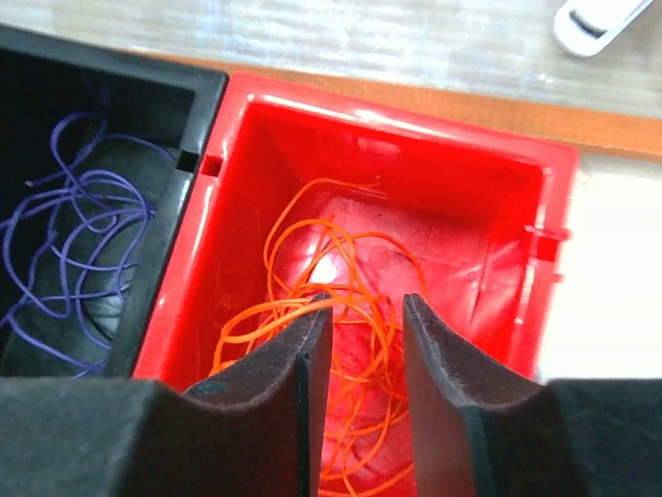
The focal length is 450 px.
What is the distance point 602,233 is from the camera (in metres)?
0.225

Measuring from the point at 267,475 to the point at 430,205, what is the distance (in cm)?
15.5

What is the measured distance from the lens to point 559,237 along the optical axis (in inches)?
5.32

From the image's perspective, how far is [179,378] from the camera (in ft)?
0.514

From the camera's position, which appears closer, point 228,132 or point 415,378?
point 415,378

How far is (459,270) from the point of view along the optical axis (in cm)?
21.5

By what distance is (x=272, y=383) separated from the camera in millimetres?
75

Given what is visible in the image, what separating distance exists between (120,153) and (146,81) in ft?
0.303

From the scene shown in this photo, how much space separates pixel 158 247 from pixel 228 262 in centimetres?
2.7

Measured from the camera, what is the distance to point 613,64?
23.5 cm

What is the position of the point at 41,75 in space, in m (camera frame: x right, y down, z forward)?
(-0.115, -0.069, 0.189)

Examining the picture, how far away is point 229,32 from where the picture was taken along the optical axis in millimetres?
264

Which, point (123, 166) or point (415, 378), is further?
point (123, 166)

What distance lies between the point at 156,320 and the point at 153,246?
24mm

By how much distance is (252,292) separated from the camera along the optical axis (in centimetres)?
20.1

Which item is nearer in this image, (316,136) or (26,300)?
(316,136)

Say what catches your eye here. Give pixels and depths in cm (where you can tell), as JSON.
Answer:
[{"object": "red bin", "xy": [463, 198], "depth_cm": 18.0}, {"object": "loose orange cable", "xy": [384, 344]}]

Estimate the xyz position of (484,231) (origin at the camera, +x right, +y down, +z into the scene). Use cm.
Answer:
(7.3, -0.8, 20.7)
